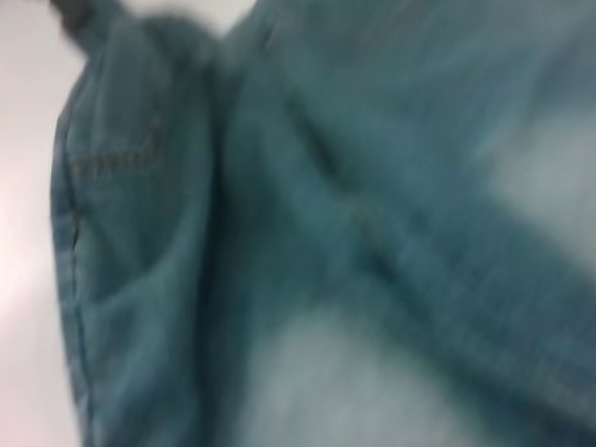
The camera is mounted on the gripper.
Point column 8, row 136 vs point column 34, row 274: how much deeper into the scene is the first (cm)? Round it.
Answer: About 15 centimetres
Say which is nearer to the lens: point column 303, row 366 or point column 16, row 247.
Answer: Point column 303, row 366
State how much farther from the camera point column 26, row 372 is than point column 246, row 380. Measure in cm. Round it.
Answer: About 9 centimetres
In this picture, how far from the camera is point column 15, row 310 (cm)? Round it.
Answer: About 50 centimetres
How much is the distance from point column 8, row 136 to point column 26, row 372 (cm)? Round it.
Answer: About 27 centimetres
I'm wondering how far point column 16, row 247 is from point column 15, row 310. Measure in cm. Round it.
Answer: About 6 centimetres
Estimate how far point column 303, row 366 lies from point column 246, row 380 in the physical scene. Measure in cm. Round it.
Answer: About 3 centimetres
